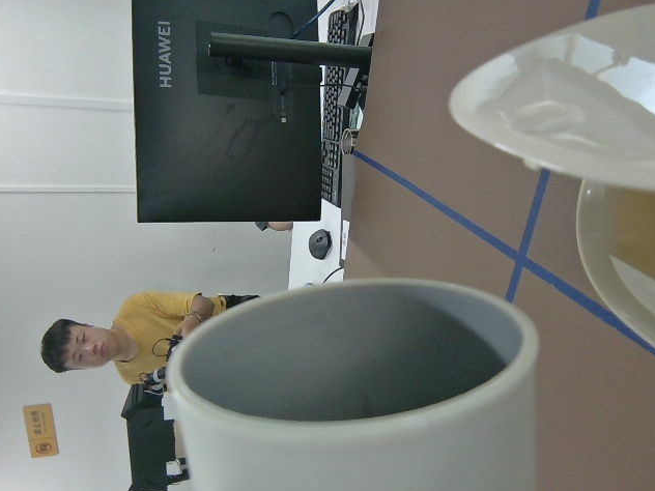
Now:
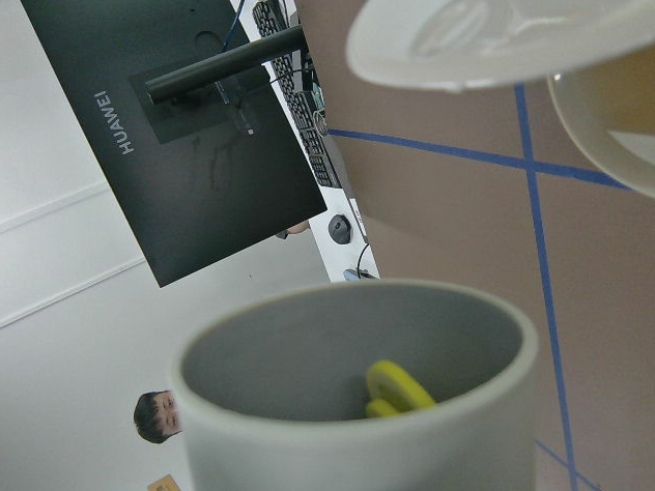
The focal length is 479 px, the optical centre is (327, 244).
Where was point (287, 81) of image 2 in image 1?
[333, 90]
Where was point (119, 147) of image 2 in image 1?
[159, 78]
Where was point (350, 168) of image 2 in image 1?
[358, 193]
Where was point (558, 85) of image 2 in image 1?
[586, 198]
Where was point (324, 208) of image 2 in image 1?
[317, 218]
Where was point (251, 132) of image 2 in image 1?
[283, 120]
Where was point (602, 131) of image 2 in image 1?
[605, 252]
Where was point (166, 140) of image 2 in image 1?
[204, 92]
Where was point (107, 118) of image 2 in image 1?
[160, 47]
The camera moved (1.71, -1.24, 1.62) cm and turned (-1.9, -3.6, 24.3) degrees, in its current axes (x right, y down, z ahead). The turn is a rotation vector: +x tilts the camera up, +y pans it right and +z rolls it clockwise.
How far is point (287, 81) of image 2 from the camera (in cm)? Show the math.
Match in image 1: (333, 90)
Lens distortion: small
With the camera's turn undone = (333, 90) rotated by (1.9, 3.6, -24.3) degrees = (295, 78)
Parallax in x = 295 − 287 = 8 px, too small to triangulate
Depth ≈ 100.7 cm
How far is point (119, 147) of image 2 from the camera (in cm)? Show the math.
Match in image 1: (159, 78)
Lens distortion: small
With the camera's turn undone = (159, 78) rotated by (1.9, 3.6, -24.3) degrees = (134, 142)
Parallax in x = 134 − 119 = 15 px
Pixels from centre = 134 − 327 = -193 px
Depth = (focal length × move right − pixels from centre × move ahead) / parallax = (479 × 1.71 − (-193) × 1.62) / 15 = (819.09 − (-312.66)) / 15 = 1131.75 / 15 = 75.5 cm
